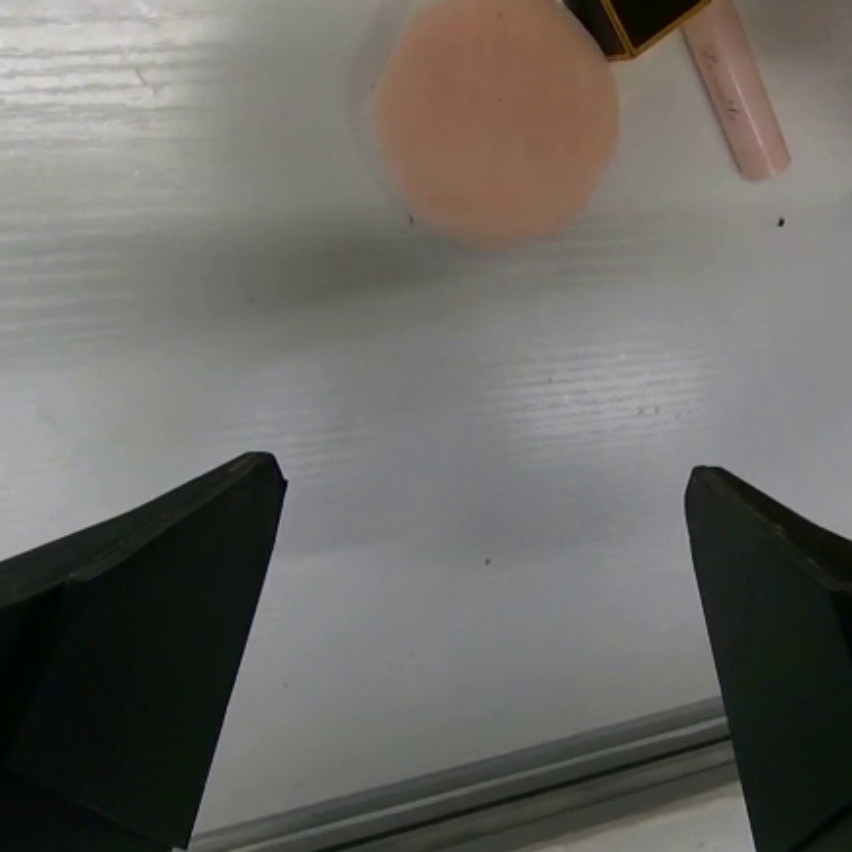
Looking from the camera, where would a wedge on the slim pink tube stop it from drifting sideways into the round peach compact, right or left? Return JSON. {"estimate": "left"}
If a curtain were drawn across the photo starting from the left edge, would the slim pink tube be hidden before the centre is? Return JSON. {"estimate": "no"}
